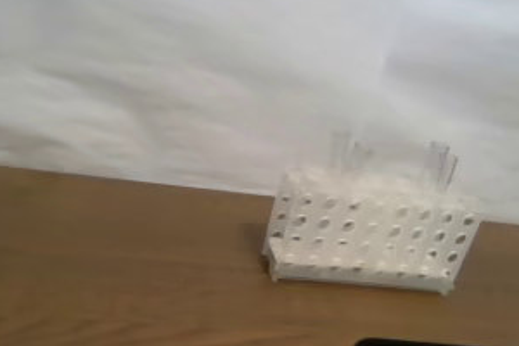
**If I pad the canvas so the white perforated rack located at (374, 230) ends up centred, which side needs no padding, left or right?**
left

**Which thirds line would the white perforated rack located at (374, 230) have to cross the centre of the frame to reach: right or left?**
left

